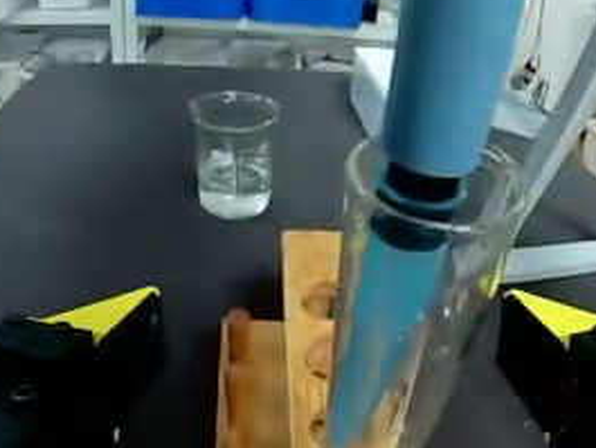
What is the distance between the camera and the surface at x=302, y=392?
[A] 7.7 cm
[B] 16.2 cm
[B] 16.2 cm
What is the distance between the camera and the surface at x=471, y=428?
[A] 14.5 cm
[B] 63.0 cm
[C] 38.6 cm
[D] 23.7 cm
[D] 23.7 cm
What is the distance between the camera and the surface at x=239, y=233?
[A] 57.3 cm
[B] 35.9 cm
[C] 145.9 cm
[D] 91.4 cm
[B] 35.9 cm
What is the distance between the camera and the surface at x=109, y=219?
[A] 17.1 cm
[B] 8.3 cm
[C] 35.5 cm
[C] 35.5 cm
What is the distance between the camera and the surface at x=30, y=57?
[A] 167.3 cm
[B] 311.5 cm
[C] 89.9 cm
[A] 167.3 cm
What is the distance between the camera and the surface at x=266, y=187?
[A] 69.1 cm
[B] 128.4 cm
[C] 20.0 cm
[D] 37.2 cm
[D] 37.2 cm
